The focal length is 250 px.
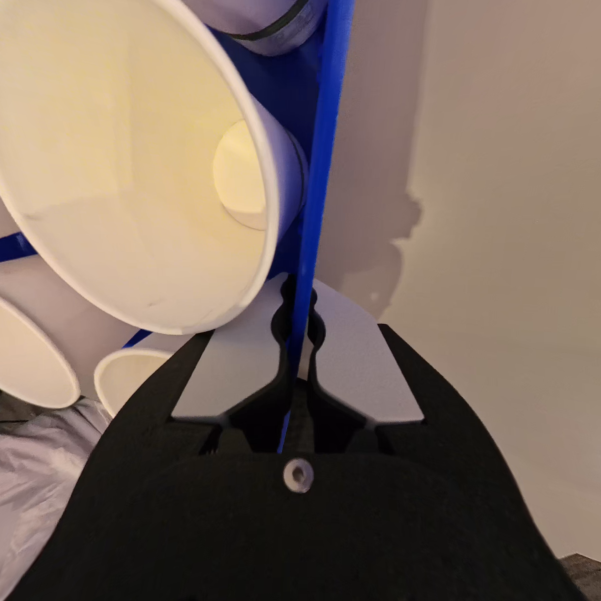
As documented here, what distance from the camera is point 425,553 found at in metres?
0.040

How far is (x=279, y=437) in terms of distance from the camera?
0.131m

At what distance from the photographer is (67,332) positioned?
171 mm

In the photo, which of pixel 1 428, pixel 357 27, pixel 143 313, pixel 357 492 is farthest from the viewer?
pixel 1 428

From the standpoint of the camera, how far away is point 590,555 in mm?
291

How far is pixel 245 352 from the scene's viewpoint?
81 mm

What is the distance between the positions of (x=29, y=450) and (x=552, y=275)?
0.701 meters

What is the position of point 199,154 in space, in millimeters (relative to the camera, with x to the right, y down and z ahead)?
(-54, -78, 135)

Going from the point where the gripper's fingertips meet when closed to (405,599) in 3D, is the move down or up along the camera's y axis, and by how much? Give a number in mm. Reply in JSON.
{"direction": "down", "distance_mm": 53}

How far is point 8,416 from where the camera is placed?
1.483m

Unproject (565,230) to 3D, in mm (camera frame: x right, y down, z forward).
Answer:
(150, -39, 142)

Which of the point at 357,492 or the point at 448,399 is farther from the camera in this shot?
the point at 448,399

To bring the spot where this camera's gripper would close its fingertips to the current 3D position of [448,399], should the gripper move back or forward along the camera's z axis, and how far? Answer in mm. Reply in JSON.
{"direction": "back", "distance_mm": 75}

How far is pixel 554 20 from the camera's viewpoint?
107 millimetres

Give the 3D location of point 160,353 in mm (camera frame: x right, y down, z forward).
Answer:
(-65, 25, 117)

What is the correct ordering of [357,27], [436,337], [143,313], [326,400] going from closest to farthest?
[326,400]
[143,313]
[357,27]
[436,337]

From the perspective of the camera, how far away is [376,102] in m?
0.134

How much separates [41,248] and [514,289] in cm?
24.2

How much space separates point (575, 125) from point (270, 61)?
6.02 inches

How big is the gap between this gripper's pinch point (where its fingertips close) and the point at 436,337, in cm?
12.4

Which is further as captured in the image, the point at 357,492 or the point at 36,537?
the point at 36,537

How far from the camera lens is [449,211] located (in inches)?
5.96

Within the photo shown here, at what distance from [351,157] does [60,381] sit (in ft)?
0.761

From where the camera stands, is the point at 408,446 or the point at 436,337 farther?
the point at 436,337

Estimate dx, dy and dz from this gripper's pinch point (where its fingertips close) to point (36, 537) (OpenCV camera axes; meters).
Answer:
(-0.377, 0.349, 0.218)

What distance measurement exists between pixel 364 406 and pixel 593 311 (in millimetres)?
195

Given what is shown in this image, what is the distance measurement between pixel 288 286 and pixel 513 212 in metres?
0.137
